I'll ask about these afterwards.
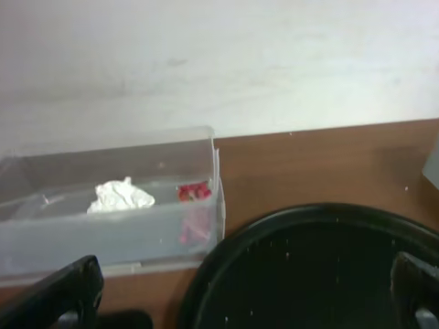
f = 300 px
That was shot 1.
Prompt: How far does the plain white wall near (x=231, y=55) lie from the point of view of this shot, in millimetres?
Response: About 565 millimetres

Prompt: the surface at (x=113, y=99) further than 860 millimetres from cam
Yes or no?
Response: No

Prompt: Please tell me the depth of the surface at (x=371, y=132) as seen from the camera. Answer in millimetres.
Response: About 615 millimetres

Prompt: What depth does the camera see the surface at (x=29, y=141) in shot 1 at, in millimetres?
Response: About 659 millimetres

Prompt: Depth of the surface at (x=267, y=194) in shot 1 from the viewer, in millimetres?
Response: About 488 millimetres

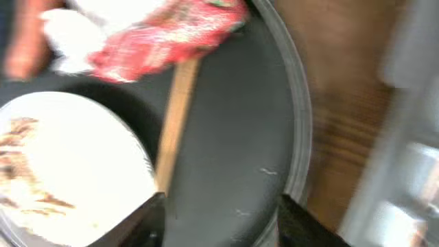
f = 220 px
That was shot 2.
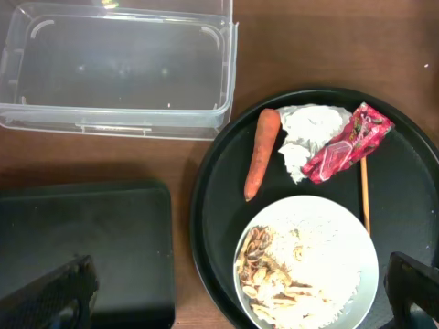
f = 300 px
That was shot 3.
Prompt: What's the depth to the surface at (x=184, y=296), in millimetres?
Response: About 392 millimetres

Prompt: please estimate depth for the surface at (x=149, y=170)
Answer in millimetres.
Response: About 420 millimetres

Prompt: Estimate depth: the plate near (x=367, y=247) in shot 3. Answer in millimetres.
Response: About 374 millimetres

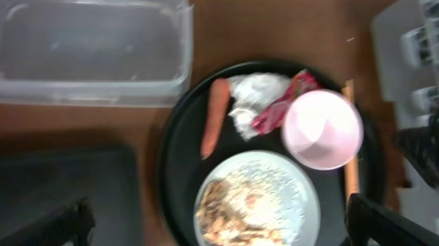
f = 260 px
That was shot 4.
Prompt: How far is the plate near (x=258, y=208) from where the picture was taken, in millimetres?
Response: About 394 millimetres

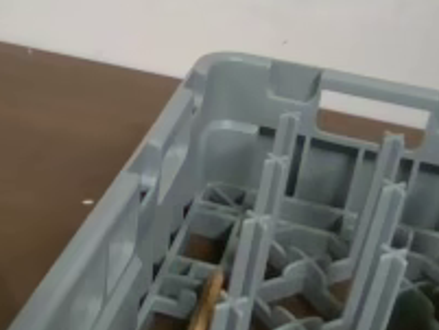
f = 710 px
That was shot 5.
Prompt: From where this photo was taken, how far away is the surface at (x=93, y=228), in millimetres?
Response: About 258 millimetres

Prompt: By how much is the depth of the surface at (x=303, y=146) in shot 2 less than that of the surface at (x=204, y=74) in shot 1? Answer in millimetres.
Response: 390 millimetres

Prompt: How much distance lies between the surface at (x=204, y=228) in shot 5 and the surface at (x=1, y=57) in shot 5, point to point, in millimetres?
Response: About 315 millimetres

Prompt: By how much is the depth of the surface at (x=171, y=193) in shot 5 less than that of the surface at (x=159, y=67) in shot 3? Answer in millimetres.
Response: 72 millimetres

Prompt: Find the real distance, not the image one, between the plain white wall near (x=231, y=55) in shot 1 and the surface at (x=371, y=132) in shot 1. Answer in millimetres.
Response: About 342 millimetres

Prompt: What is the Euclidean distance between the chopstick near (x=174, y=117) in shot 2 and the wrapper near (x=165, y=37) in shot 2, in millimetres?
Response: About 72 millimetres

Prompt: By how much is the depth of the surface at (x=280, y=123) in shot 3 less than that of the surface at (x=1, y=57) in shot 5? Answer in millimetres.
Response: 236 millimetres

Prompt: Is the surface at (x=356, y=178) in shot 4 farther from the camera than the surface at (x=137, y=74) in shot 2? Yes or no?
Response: Yes

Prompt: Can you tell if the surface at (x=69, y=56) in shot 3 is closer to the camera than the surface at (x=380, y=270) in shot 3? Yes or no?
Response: No

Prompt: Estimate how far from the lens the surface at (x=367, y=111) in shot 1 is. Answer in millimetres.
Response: About 633 millimetres

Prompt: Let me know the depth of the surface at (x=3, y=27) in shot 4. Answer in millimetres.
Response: About 417 millimetres

